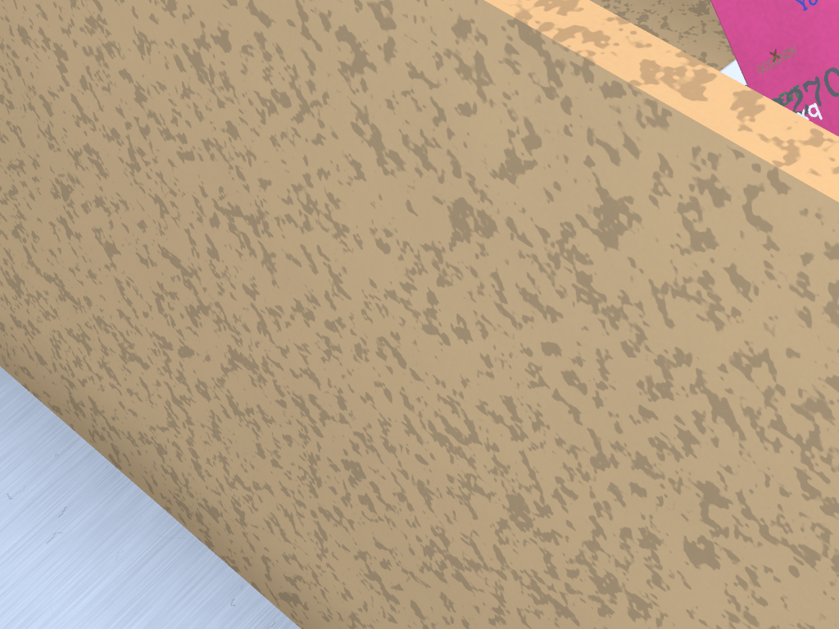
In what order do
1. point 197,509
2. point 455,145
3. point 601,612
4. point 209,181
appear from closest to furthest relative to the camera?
point 455,145 < point 601,612 < point 209,181 < point 197,509

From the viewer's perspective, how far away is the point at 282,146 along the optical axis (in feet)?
1.134

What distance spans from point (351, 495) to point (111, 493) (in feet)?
0.387

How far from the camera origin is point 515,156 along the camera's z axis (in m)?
0.292

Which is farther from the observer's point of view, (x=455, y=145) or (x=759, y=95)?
(x=455, y=145)

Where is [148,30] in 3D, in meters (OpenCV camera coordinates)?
(-0.050, -0.052, 0.360)

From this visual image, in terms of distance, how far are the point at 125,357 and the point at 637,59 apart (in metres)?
0.223

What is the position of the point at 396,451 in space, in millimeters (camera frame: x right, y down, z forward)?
(-5, 27, 378)

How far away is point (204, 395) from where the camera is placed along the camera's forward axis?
436 millimetres

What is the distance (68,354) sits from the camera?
489 millimetres

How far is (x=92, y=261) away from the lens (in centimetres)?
44.4

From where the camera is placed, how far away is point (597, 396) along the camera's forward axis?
31.1cm

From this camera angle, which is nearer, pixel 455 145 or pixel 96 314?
pixel 455 145

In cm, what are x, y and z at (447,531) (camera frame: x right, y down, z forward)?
(0.5, 4.2, 37.9)

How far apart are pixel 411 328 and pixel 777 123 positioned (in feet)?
0.349

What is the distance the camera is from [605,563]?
0.339 meters

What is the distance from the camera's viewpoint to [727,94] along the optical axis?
259 mm

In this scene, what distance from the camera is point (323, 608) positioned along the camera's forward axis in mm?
452

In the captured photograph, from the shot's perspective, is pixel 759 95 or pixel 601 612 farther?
pixel 601 612

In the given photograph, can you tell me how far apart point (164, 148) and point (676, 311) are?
13.7 cm

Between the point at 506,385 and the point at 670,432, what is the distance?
0.039 meters

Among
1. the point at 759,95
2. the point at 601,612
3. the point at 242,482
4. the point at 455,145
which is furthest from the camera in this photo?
the point at 242,482

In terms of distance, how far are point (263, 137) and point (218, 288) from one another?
5.8cm
